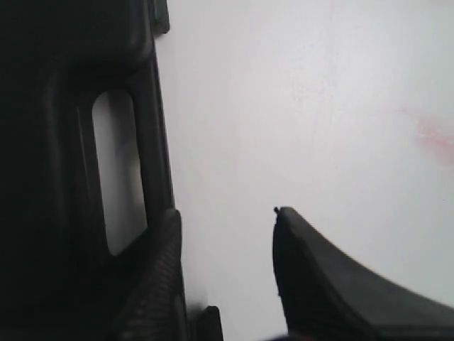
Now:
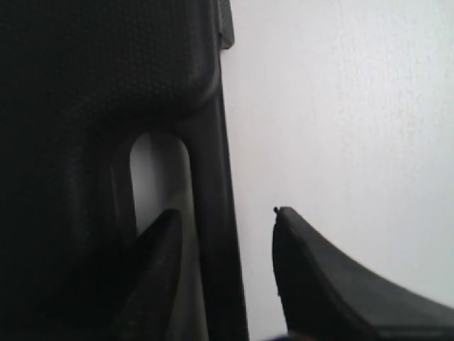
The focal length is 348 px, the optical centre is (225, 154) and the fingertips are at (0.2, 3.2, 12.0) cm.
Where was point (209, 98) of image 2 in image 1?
[145, 60]
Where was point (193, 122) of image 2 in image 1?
[134, 76]
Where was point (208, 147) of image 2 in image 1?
[145, 95]
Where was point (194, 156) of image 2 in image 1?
[136, 103]
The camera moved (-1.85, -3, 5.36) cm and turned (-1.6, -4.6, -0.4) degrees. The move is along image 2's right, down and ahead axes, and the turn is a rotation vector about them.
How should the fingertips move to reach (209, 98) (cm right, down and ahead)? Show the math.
In image 1: (145, 60)
Lens distortion: small
With the camera's turn undone = (145, 60) rotated by (1.6, 4.6, 0.4) degrees = (174, 51)
Shift in y = 51 − 98 = -47 px
Pixels from centre = 51 − 154 = -103 px
Depth = (focal length × move down − pixels from centre × move ahead) / shift = (348 × (-3) − (-103) × 5.36) / (-47) = (-1044 − (-552.08)) / (-47) = -491.92 / (-47) = 10.5 cm
Right of the camera = (x − centre x) × depth / focal length = (209 − 225) × 10.5 / 348 = -0.5 cm
Down from the camera = (y − centre y) × depth / focal length = (98 − 154) × 10.5 / 348 = -1.7 cm
Offset = (right, down, depth) − fingertips = (-0.5, -1.7, 10.5) − (0.2, 3.2, 12.0) = (-0.7, -4.9, -1.5) cm
Between the fingers? no
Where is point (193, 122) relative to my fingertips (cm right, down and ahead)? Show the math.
In image 1: (134, 76)
Lens distortion: small
With the camera's turn undone = (134, 76) rotated by (1.6, 4.6, 0.4) degrees = (163, 67)
Shift in y = 67 − 122 = -55 px
Pixels from centre = 67 − 154 = -87 px
Depth = (focal length × move down − pixels from centre × move ahead) / shift = (348 × (-3) − (-87) × 5.36) / (-55) = (-1044 − (-466.32)) / (-55) = -577.68 / (-55) = 10.5 cm
Right of the camera = (x − centre x) × depth / focal length = (193 − 225) × 10.5 / 348 = -1.0 cm
Down from the camera = (y − centre y) × depth / focal length = (122 − 154) × 10.5 / 348 = -1.0 cm
Offset = (right, down, depth) − fingertips = (-1.0, -1.0, 10.5) − (0.2, 3.2, 12.0) = (-1.2, -4.2, -1.5) cm
Between the fingers? no
